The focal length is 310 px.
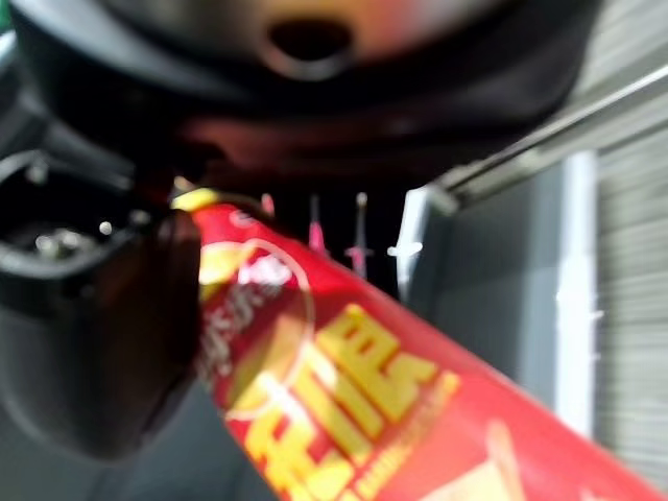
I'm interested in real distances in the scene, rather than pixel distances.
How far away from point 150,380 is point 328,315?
42 mm

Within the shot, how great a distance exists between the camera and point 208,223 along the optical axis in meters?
0.082

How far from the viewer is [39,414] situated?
60 mm

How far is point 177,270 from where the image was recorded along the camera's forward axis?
6.2cm

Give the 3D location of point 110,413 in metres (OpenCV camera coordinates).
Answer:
(-0.047, 0.032, 0.066)

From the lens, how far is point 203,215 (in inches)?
3.31

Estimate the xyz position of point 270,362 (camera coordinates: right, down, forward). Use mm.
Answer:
(-12, 20, 62)

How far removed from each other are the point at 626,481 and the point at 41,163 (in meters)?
0.101

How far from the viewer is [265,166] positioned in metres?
0.060

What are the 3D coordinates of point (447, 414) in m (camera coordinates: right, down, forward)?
(0.018, 0.024, 0.050)

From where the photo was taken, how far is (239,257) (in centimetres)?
7.5

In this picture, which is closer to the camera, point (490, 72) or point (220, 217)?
point (490, 72)

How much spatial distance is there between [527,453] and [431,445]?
0.013 m

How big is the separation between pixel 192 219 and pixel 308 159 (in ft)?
0.085

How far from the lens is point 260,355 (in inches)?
2.52

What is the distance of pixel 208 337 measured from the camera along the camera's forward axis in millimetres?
71

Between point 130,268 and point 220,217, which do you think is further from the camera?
point 220,217

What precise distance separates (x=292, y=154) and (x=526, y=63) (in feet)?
0.126

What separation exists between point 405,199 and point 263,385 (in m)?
0.073

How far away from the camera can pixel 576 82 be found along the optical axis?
56 millimetres

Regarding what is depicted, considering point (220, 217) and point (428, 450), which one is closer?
point (428, 450)
